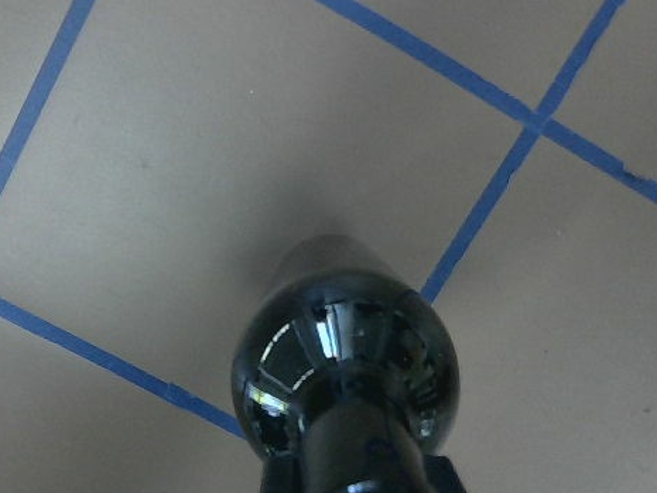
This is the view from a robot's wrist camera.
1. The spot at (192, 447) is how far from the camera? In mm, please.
390 mm.
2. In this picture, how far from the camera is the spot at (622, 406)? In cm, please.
39.4 cm.
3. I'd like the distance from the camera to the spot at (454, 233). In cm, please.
37.1 cm.
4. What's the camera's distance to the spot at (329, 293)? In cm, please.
19.2 cm.
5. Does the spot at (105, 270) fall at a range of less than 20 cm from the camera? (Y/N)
N.
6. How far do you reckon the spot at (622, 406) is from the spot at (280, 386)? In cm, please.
29.1 cm.
